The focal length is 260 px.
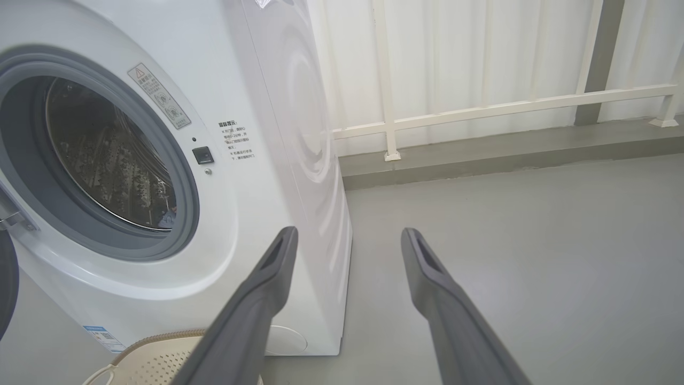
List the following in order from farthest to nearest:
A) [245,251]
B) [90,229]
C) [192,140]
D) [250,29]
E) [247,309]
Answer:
[90,229]
[245,251]
[192,140]
[250,29]
[247,309]

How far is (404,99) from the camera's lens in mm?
1171

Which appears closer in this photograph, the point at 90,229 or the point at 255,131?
the point at 255,131

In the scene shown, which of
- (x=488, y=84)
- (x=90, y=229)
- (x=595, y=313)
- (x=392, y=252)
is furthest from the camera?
(x=488, y=84)

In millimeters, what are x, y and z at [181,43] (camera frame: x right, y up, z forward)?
(-162, 173, 260)

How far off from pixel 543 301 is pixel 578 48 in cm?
103.6

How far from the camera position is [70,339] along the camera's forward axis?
2.424 ft

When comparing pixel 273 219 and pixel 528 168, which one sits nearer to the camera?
pixel 273 219

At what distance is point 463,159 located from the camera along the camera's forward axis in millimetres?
1114

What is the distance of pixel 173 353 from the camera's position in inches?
20.84

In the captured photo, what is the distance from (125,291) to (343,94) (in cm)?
107.2

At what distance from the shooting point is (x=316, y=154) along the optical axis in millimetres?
522

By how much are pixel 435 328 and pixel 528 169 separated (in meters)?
1.259

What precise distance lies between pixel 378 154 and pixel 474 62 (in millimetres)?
555

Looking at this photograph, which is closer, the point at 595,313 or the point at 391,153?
the point at 595,313

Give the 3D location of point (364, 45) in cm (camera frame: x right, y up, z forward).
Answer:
(9.8, 70.1, 108.0)

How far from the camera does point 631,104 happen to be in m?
1.097

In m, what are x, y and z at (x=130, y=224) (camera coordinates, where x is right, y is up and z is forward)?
(-0.430, -0.022, 0.528)

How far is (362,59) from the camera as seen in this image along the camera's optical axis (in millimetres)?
1109

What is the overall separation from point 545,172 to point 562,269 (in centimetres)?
55.4

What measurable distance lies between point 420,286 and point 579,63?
143.2 centimetres

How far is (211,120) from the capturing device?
298 millimetres

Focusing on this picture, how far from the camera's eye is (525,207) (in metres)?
0.865
